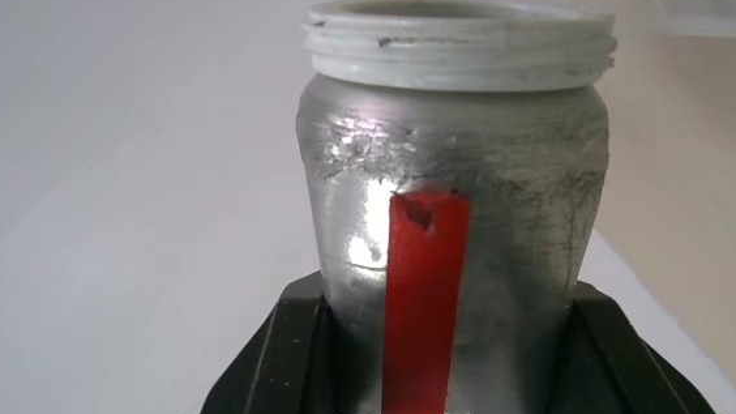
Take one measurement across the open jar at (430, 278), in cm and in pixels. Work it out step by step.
Physical size ≈ 3.6 cm
Opposite edges: (323, 272), (573, 286)
Apparent size = √((573 - 323)² + (286 - 272)²) = 250 px
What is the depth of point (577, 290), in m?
0.083
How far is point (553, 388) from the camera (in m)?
0.085
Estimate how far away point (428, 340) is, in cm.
7.0
